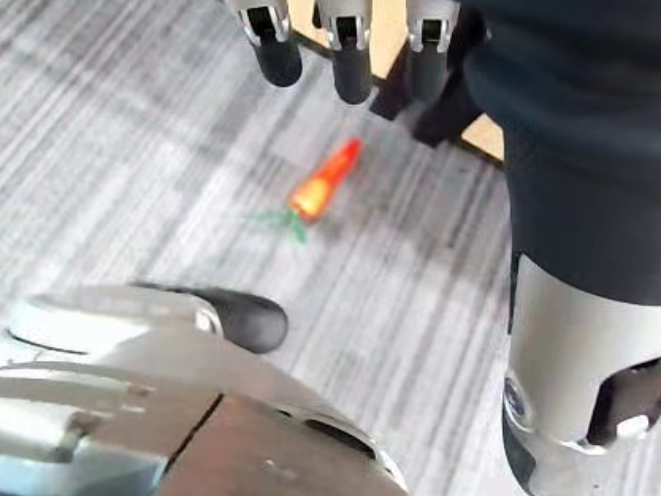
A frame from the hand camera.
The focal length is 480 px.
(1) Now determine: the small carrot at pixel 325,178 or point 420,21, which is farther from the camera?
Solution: The small carrot at pixel 325,178 is deeper.
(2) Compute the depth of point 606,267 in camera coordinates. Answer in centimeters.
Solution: The depth is 7.9 centimeters.
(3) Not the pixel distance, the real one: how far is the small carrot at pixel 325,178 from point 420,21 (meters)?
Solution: Best guess: 0.504 meters.
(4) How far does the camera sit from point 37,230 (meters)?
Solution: 0.617 meters, roughly.
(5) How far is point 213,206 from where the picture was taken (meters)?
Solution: Somewhere near 0.647 meters.
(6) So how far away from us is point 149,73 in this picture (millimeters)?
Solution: The depth is 670 millimeters.
